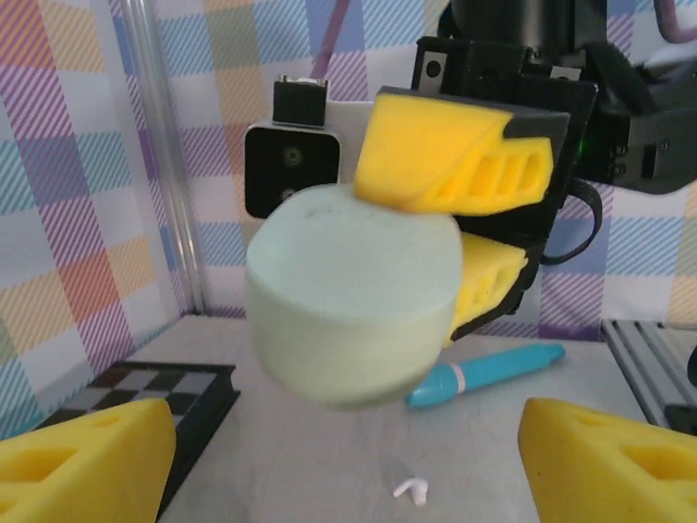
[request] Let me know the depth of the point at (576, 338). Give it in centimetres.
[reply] 68.5 centimetres
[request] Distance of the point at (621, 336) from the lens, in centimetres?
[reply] 61.8 centimetres
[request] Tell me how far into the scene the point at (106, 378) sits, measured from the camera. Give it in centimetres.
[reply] 54.5 centimetres
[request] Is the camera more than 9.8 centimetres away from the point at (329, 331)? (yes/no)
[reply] no
